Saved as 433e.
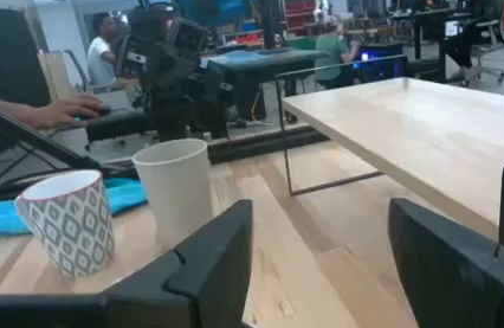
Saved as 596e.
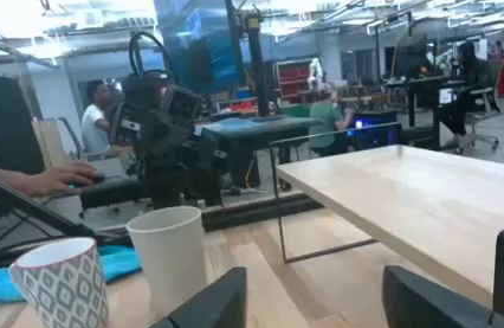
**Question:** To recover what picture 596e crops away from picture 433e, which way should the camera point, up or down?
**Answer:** Down

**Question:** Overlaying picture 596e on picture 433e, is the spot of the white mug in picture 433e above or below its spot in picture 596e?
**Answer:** Above

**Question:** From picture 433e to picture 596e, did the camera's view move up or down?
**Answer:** Up

